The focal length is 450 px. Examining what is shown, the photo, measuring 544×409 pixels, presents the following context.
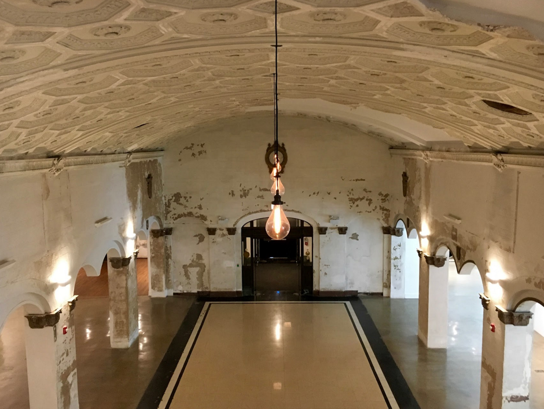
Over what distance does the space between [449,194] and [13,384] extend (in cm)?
986

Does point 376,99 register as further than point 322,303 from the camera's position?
No

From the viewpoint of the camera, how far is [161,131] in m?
11.1

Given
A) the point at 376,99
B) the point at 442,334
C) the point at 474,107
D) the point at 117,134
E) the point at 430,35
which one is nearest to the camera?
the point at 430,35

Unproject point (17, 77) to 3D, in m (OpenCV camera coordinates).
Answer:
(-2.20, -1.09, 3.92)

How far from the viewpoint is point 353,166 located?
46.8ft

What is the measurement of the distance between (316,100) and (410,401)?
6041 millimetres

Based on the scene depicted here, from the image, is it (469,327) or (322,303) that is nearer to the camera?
(469,327)

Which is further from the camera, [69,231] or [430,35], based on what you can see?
[69,231]

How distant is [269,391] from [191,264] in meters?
6.70

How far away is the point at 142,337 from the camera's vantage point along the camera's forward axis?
1155 centimetres

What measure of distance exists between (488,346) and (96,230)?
25.6ft

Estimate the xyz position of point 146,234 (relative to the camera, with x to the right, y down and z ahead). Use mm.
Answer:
(-3601, 865, 13055)

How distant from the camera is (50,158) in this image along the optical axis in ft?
24.0

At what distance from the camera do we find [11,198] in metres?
6.39

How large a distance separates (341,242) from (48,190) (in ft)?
30.5

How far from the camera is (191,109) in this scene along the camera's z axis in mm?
8938

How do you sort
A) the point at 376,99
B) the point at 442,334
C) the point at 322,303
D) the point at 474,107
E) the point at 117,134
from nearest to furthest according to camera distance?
the point at 474,107
the point at 376,99
the point at 117,134
the point at 442,334
the point at 322,303

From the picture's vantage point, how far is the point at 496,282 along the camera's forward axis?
7527 millimetres

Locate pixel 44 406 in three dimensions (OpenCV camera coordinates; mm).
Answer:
(-3743, 3338, 7484)

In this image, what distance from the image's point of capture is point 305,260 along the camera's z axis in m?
15.5

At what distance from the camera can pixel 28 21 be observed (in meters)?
2.98

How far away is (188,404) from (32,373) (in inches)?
109
